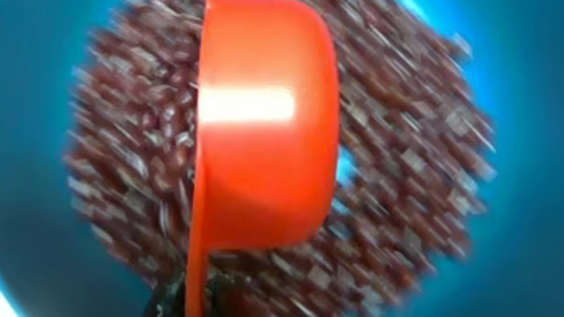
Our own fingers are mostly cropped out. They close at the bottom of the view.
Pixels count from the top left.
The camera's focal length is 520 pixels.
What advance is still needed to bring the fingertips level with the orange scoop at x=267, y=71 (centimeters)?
About 2.6 centimeters

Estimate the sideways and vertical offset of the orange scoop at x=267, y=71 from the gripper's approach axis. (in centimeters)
Right by 1.1 centimeters and up by 3.6 centimeters

